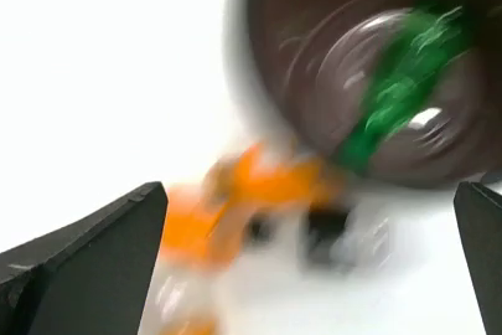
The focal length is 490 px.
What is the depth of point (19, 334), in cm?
7.7
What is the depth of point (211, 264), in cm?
44.3
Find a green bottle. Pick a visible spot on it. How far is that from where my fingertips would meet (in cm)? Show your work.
Where the fingertips would meet: pixel (308, 193), depth ≈ 14.9 cm
Green bottle: pixel (430, 37), depth ≈ 46.8 cm
Ahead = object depth − fingertip depth = 46.8 − 14.9 = 31.9 cm
Right of the fingertips ≈ 11.3 cm
Down from the fingertips ≈ -9.8 cm
Distance = √(ahead² + right² + down²) = √(31.9² + 11.3² + (-9.8)²) = 35.2 cm
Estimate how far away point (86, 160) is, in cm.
52.6
